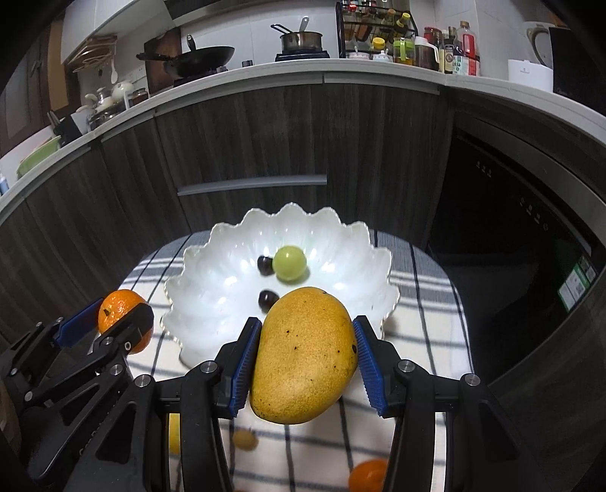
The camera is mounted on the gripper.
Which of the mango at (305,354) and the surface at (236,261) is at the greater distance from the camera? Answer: The surface at (236,261).
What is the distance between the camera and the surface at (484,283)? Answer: 46.4 cm.
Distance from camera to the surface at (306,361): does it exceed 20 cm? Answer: No.
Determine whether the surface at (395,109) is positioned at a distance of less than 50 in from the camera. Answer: Yes.
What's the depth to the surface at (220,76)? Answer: 49.4 cm.
